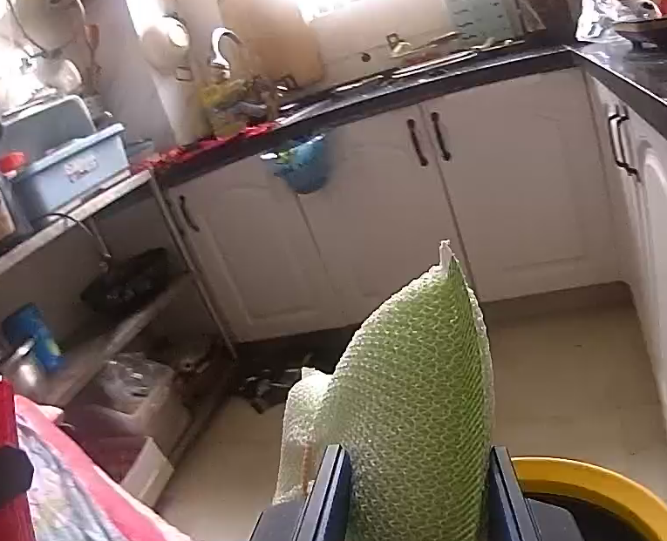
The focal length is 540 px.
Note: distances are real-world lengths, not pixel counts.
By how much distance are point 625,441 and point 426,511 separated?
3.490 ft

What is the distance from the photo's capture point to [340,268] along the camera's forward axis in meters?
1.59

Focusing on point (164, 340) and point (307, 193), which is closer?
point (307, 193)

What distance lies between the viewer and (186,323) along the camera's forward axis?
5.970 ft

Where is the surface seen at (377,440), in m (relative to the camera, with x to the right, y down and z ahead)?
(0.009, 0.036, 0.109)

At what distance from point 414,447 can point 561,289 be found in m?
1.42

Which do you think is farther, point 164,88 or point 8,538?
point 164,88

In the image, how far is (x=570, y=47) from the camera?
1140 millimetres

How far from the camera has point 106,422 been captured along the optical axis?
1323 mm

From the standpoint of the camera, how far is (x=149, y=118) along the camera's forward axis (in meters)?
1.88

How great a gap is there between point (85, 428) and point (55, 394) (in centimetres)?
18.1

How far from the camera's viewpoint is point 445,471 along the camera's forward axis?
9.8cm

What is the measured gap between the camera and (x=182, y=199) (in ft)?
5.44

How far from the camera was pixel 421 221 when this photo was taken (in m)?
1.43

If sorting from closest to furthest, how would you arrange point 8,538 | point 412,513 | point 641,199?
point 412,513, point 8,538, point 641,199

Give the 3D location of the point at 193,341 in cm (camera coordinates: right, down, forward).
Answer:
(-47.3, 22.8, 173.7)

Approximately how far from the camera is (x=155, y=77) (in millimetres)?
1832

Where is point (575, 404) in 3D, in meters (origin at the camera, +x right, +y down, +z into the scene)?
(0.549, 0.301, 1.101)

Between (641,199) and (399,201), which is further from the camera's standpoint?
(399,201)

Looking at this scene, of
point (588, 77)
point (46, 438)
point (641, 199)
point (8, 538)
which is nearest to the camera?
point (8, 538)

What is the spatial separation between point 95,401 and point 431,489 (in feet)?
4.77

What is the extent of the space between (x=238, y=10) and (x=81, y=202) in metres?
0.95

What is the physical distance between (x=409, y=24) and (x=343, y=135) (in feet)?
2.12
